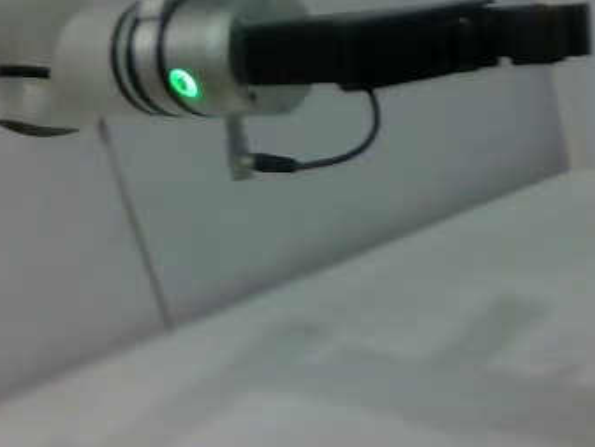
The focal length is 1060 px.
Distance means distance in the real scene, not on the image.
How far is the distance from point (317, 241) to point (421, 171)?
109 millimetres

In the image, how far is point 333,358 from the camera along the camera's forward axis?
70.1 centimetres

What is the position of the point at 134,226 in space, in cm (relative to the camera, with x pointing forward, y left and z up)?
(82.3, 12.5, -0.2)

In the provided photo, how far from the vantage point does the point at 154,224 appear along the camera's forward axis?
0.826 m

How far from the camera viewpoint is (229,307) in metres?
0.854

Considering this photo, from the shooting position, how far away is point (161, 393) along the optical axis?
711mm

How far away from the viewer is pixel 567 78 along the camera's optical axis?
0.921 metres

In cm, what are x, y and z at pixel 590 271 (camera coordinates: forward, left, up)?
(73.2, -20.2, -3.3)

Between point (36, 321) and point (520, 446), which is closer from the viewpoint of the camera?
point (520, 446)

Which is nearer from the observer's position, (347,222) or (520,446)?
(520,446)

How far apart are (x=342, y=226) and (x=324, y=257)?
0.031 metres

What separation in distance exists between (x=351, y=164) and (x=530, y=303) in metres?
0.228

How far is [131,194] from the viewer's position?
81.2 centimetres

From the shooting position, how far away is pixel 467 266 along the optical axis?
784mm

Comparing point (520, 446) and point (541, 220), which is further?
point (541, 220)

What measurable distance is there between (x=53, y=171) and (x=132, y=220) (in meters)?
0.072

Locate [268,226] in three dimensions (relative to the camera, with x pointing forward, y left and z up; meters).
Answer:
(0.865, 0.024, -0.002)

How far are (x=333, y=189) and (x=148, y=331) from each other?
0.622 ft

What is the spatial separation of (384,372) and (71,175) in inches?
11.20

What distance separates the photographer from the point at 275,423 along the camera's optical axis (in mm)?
641

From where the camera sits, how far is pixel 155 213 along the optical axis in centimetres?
82.4
